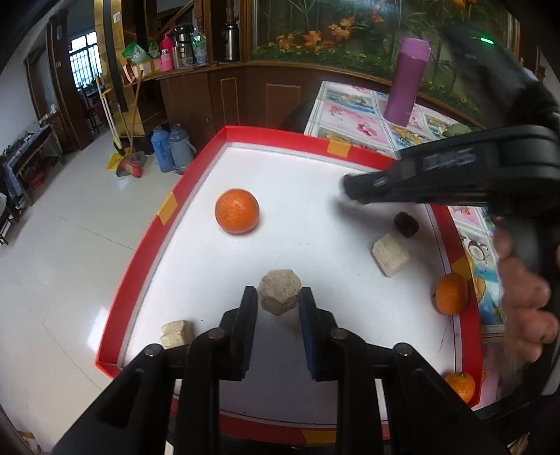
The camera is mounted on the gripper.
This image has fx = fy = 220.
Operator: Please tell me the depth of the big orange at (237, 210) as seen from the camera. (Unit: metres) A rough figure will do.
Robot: I'd say 0.15m.
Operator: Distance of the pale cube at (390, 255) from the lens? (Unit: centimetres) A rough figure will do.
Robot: 14cm, roughly.
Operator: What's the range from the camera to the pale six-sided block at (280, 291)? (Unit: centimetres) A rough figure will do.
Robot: I'd say 12cm.
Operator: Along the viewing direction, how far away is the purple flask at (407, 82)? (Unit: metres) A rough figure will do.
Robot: Depth: 0.30m.
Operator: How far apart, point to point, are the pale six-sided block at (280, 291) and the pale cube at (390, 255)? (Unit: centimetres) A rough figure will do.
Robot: My estimate is 8cm.
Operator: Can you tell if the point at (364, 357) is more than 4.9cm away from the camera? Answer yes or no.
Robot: yes
